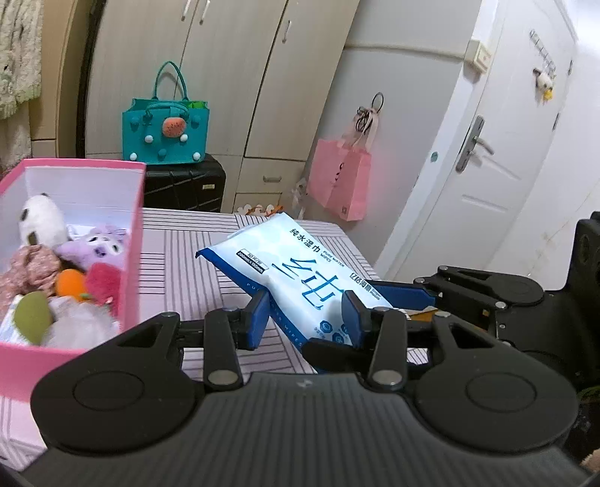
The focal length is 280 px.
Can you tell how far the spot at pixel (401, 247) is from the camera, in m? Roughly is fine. Maybe 1.03 m.
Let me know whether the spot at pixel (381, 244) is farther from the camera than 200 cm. no
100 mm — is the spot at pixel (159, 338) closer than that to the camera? yes
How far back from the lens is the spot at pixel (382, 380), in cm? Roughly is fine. I'd say 6 cm.
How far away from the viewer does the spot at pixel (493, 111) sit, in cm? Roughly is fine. I'd estimate 80 cm.
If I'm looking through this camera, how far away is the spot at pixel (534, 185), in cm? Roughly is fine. I'd estimate 118 cm.
